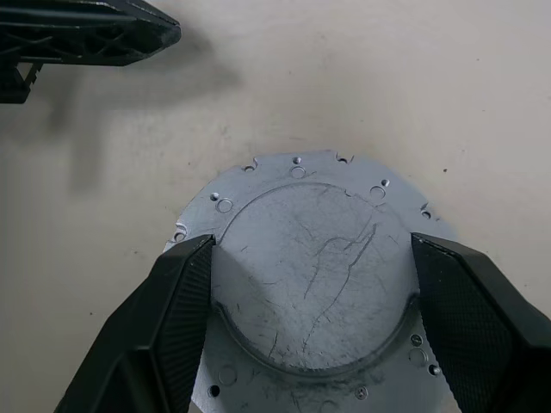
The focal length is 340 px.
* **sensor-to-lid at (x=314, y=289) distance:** 91 mm
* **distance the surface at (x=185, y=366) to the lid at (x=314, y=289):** 38 mm
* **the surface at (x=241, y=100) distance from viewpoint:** 179 mm
